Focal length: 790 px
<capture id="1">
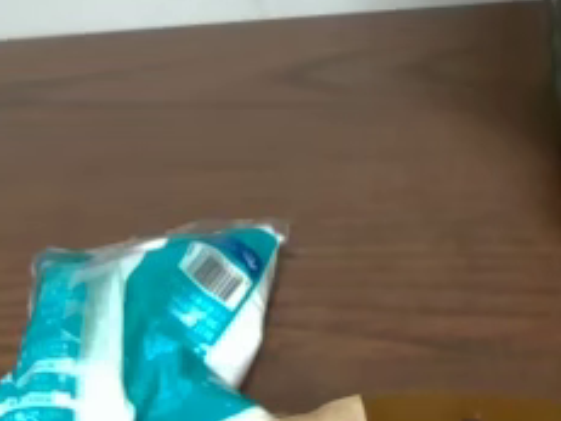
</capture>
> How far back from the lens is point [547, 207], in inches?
15.3 inches
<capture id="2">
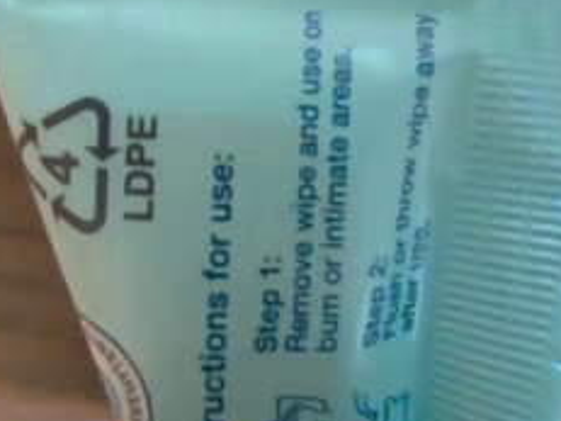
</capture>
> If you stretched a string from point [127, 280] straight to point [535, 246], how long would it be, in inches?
1.4 inches
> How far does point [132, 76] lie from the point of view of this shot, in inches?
2.5 inches
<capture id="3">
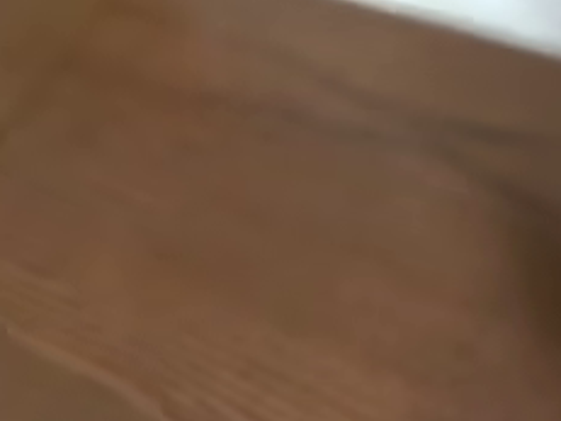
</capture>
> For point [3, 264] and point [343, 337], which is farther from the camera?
point [3, 264]
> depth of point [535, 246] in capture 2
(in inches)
2.8 inches
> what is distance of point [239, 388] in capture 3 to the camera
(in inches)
19.5 inches
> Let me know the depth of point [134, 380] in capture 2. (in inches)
2.7 inches
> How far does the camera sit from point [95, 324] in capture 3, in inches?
21.2 inches
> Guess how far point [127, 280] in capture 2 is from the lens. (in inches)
2.6 inches
